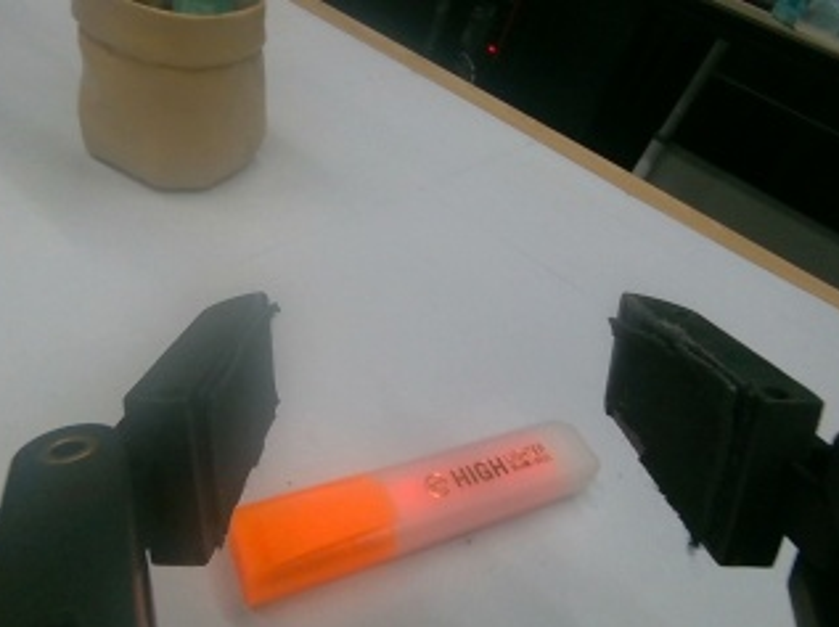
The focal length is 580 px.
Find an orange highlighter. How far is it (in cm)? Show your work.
Location: (324, 530)
Opposite edges: (399, 465), (426, 545)
Apparent span = sqrt((426 - 399)^2 + (545 - 465)^2) = 84 px
Actual span: about 2.3 cm
Distance from the camera = focal length * actual span / apparent span = 580 * 2.3 / 84 = 15.9 cm
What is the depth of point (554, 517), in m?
0.19
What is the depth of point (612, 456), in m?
0.21
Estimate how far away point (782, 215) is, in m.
1.46
